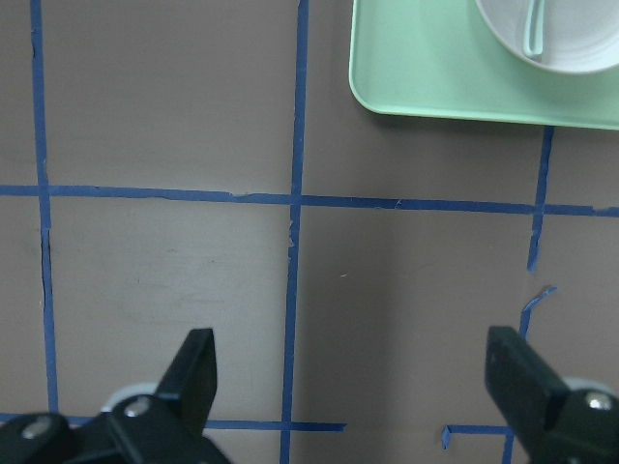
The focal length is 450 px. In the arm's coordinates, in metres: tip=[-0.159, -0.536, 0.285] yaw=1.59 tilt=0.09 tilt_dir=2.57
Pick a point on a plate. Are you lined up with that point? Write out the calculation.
Plate: at (581, 28)
Spot straight below the gripper: (320, 232)
Offset right in the picture ≈ 0.247 m
Offset up in the picture ≈ 0.187 m
Picture right, in the arm's axes = (cos(yaw), sin(yaw)) = (cos(1.59), sin(1.59)) = (-0.019, 1.000)
Picture up, in the arm's axes = (-sin(yaw), cos(yaw)) = (-1.000, -0.019)
Move = offset right * picture right + offset up * picture up = 0.247 * (-0.019, 1.000) + 0.187 * (-1.000, -0.019) = (-0.192, 0.243) m
New position = tip + move = (-0.159, -0.536) + (-0.192, 0.243) = (-0.351, -0.293) m
Distance to move = sqrt((-0.192)^2 + 0.243^2) = 0.310 m
Lined up (within 0.02 m)? 0.310 >= 0.02, so no
